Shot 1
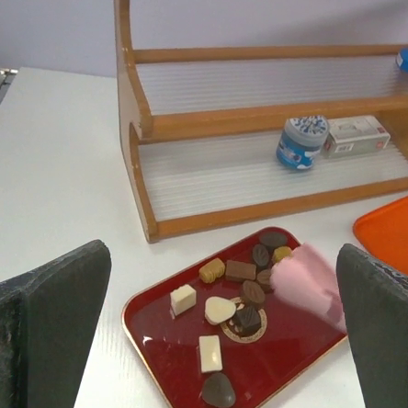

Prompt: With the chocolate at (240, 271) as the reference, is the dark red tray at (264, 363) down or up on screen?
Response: down

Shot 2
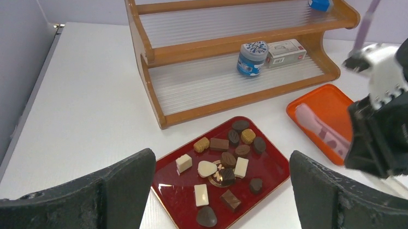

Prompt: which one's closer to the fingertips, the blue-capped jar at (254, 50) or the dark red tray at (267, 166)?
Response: dark red tray

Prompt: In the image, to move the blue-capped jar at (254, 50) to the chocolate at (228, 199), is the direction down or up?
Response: down

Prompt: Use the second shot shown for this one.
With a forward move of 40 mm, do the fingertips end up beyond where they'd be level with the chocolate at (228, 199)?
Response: nope

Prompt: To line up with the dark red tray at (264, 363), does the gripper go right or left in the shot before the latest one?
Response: right

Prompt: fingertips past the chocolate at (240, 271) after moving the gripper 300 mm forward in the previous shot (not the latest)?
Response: yep

